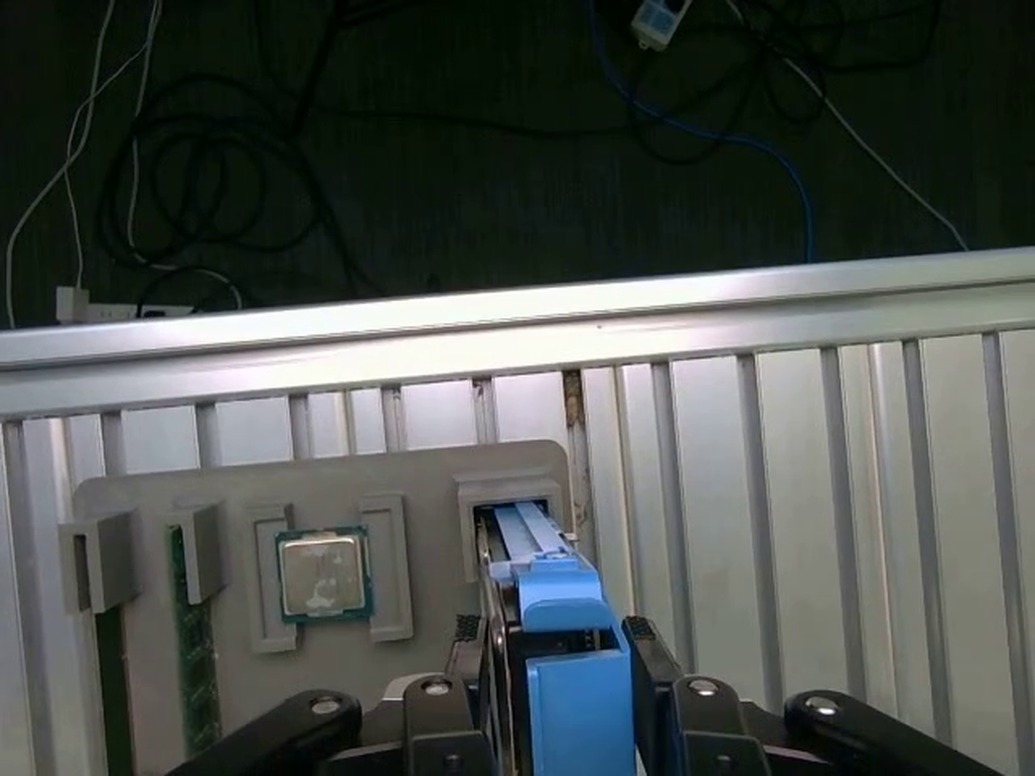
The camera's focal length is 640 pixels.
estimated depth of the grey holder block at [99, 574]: 240 mm
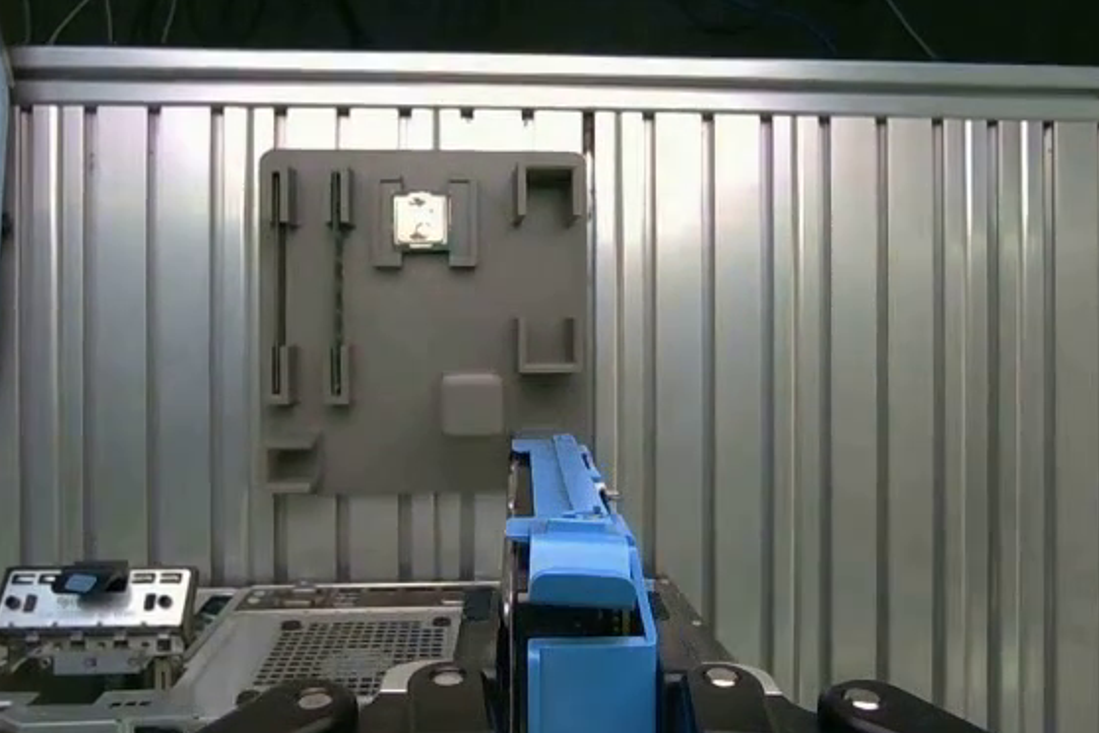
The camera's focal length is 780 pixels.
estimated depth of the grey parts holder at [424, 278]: 493 mm
